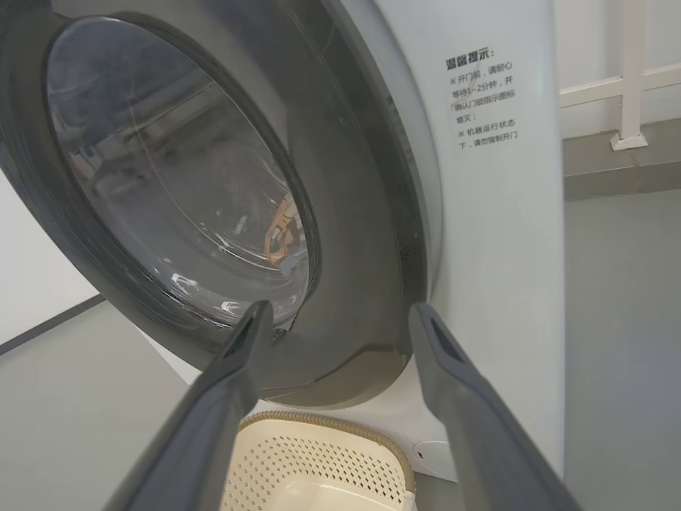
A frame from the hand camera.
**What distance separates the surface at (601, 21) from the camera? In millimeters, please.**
678

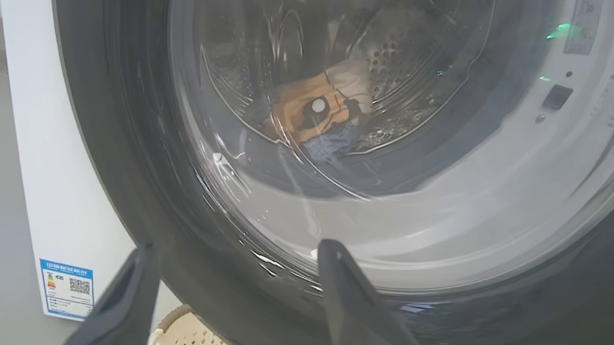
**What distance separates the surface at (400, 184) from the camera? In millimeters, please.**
423

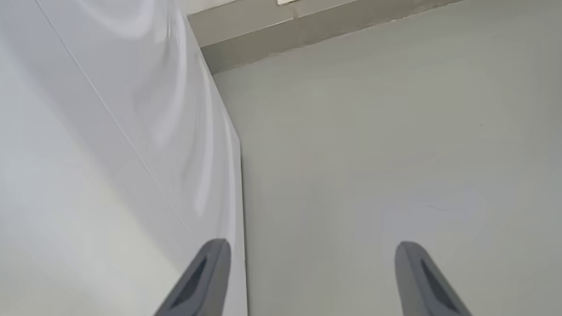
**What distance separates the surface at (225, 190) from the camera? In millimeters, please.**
531

